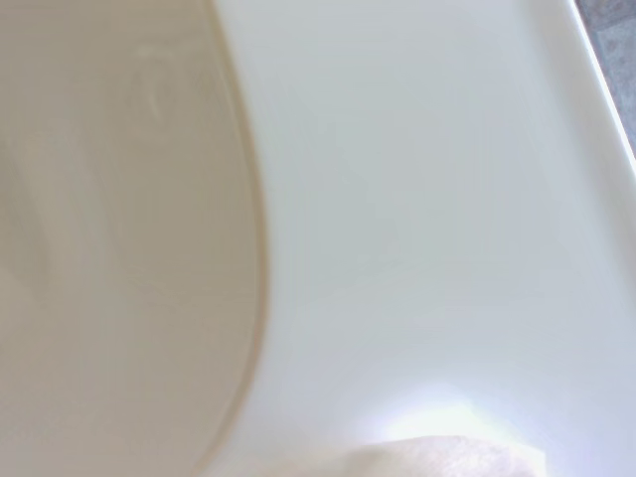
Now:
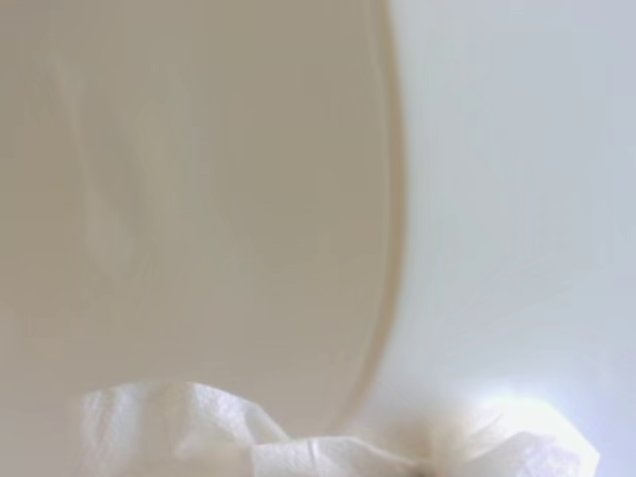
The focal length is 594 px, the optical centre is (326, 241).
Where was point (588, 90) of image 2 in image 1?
[425, 133]
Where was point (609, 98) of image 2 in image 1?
[443, 138]
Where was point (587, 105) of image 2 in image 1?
[426, 145]
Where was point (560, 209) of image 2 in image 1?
[413, 233]
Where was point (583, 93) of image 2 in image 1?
[421, 135]
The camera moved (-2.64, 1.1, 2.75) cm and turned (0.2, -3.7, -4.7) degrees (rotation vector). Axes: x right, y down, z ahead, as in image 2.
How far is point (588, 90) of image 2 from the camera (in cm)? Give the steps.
Match in image 1: (425, 133)
Lens distortion: small
Without the rotation = (425, 133) rotated by (-0.2, 3.7, 4.7) degrees = (473, 144)
Disparity in x = 473 − 588 = -115 px
Pixels from centre = 473 − 326 = 147 px
Depth = (focal length × move right − pixels from centre × move ahead) ÷ disparity = (594 × (-2.64) − 147 × 2.75) ÷ (-115) = (-1568.16 − 404.25) ÷ (-115) = -1972.41 ÷ (-115) = 17.2 cm
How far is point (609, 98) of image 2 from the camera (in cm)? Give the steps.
Match in image 1: (443, 138)
Lens distortion: small
Without the rotation = (443, 138) rotated by (-0.2, 3.7, 4.7) degrees = (491, 150)
Disparity in x = 491 − 609 = -118 px
Pixels from centre = 491 − 326 = 165 px
Depth = (focal length × move right − pixels from centre × move ahead) ÷ disparity = (594 × (-2.64) − 165 × 2.75) ÷ (-118) = (-1568.16 − 453.75) ÷ (-118) = -2021.91 ÷ (-118) = 17.1 cm
